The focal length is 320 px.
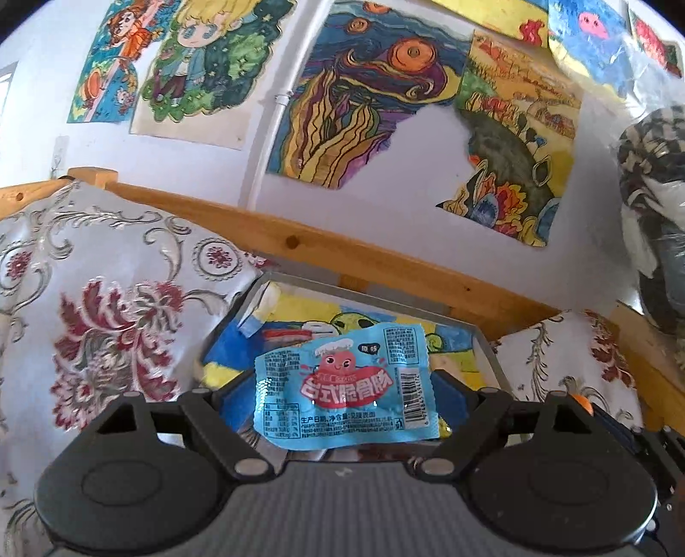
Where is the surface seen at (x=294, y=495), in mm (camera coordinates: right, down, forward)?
(-10, 37, 51)

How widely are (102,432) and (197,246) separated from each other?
1.116 ft

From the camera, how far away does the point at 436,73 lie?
0.431 meters

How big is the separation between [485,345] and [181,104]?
0.676 m

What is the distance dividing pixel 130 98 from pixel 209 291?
484mm

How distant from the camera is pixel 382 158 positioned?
488mm

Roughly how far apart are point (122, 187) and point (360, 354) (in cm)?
54.9

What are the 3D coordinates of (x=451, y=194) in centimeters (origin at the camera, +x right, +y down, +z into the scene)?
(18.2, -17.7, 50.5)

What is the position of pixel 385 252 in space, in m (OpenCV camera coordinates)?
(0.059, -0.068, 0.472)

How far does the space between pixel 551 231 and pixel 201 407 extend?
64.0 centimetres

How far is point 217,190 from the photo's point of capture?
0.507 meters

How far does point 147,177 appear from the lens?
493 millimetres

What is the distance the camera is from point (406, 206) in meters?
0.515

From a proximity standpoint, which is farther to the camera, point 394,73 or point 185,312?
point 394,73

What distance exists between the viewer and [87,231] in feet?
0.908

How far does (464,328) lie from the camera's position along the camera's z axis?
50.0 centimetres

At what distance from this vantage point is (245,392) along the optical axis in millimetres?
127

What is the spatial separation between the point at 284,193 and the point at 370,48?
0.303m

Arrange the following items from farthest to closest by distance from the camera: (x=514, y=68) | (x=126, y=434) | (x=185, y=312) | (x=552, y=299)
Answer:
(x=552, y=299) > (x=514, y=68) > (x=185, y=312) > (x=126, y=434)

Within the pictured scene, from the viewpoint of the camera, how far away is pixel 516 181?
48.9 centimetres

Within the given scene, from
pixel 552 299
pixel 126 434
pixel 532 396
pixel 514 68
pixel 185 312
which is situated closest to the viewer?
pixel 126 434

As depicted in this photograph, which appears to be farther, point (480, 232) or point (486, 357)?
point (480, 232)

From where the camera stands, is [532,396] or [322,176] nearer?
[532,396]
